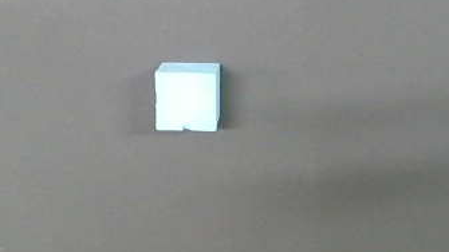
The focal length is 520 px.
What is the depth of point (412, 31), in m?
0.547
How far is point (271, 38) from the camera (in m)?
0.551
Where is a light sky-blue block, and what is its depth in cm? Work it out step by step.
Pixel: (185, 85)
Opposite edges: (187, 63), (187, 129)
Apparent size = 129 - 63 = 66 px
Actual size: about 6.7 cm
Depth = focal length * actual size / apparent size = 520 * 6.7 / 66 = 52.8 cm
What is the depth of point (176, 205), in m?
0.607
